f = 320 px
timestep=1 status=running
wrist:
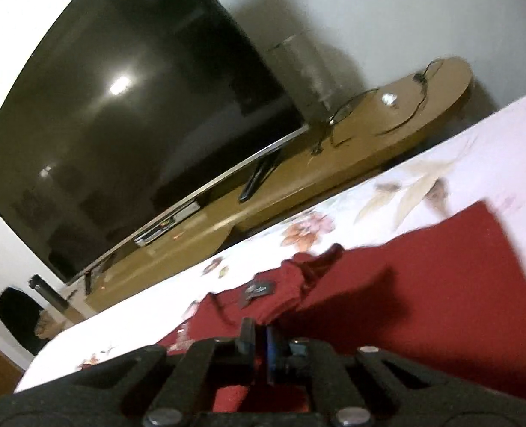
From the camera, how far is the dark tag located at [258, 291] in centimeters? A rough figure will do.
about 32 cm
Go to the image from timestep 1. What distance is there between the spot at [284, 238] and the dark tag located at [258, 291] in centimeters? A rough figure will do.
about 9 cm
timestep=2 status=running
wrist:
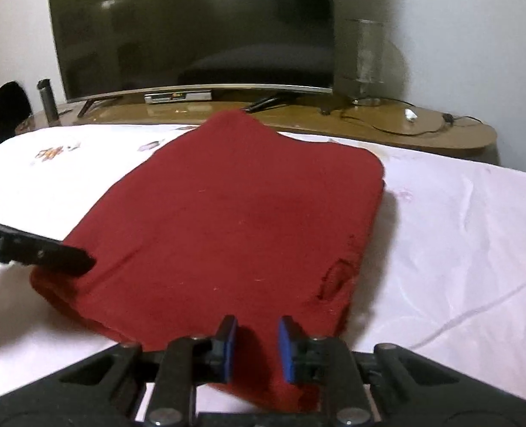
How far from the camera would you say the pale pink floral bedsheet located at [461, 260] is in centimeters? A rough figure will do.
about 23 cm
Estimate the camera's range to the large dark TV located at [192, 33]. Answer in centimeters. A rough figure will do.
about 87 cm
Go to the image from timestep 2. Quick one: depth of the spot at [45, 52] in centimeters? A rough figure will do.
about 145 cm
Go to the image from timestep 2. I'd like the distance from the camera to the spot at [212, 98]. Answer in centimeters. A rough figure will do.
about 99 cm
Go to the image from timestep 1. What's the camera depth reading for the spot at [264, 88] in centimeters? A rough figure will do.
about 76 cm
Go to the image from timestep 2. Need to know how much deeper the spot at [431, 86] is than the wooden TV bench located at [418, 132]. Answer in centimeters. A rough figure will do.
about 16 cm
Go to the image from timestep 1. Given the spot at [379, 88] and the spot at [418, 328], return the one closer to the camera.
the spot at [418, 328]
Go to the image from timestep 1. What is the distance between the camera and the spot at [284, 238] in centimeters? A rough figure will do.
about 39 cm
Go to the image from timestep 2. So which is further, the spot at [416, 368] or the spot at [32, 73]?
the spot at [32, 73]
